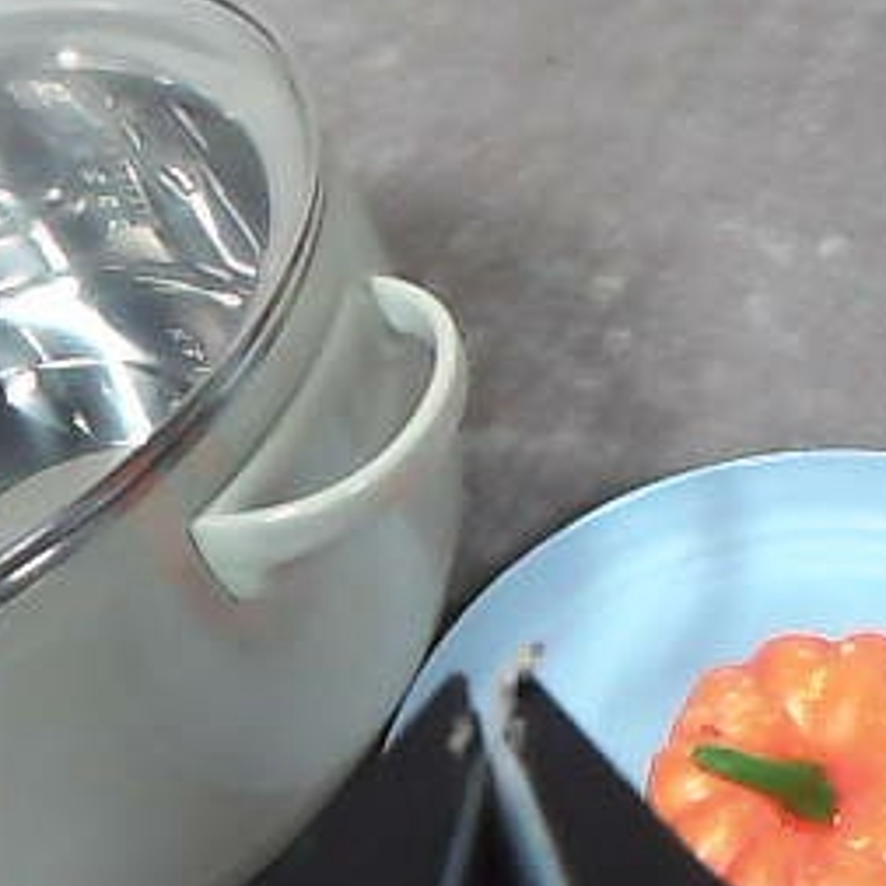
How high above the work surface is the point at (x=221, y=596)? around 4.0 inches
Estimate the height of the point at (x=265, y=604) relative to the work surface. around 3.6 inches
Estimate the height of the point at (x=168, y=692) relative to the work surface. around 3.6 inches
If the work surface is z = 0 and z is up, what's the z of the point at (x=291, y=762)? around 1.8 inches
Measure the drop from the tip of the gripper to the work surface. around 8.7 inches
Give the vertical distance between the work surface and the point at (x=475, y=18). around 0.0 inches
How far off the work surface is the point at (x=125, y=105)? around 4.5 inches
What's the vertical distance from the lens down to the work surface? around 13.1 inches
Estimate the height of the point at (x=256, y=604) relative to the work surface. around 3.7 inches
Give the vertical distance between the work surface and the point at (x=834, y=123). around 0.0 inches
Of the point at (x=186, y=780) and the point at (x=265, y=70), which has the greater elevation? the point at (x=265, y=70)
